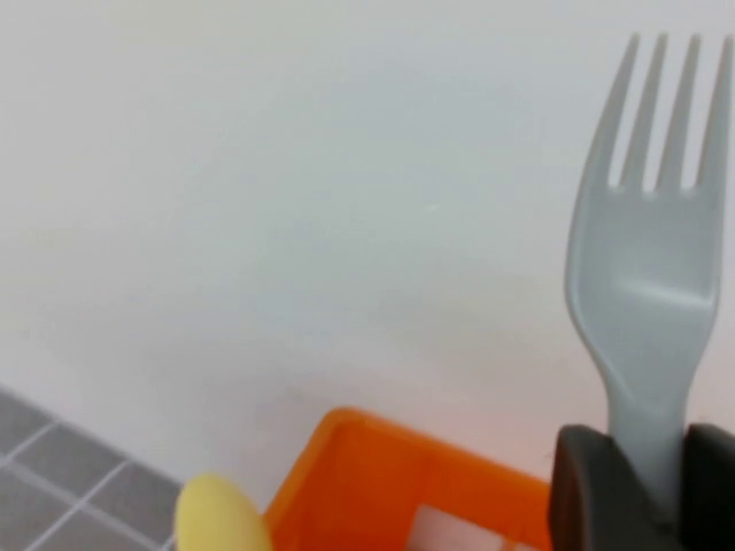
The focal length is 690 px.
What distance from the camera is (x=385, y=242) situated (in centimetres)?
25.9

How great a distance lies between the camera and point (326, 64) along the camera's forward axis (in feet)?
0.769

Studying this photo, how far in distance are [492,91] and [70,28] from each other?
0.524 feet

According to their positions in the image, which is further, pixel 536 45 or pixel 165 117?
pixel 165 117

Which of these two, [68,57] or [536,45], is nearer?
[536,45]

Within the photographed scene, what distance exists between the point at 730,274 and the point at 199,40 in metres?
0.194

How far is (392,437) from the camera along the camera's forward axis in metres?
0.258

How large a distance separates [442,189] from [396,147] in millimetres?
22

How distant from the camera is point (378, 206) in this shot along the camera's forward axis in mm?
252

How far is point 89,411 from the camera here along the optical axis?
368mm

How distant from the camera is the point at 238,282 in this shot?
0.966ft

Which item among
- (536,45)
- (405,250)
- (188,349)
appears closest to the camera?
(536,45)

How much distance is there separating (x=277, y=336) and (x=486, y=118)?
0.132 metres

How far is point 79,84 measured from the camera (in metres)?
0.273

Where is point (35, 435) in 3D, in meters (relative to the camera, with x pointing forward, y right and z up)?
(0.347, -0.163, -0.072)

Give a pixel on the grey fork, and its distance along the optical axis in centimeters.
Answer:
[650, 276], 12.0 centimeters

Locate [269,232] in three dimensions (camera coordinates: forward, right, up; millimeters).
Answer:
(276, -38, 23)

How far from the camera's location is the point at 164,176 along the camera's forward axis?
0.280m
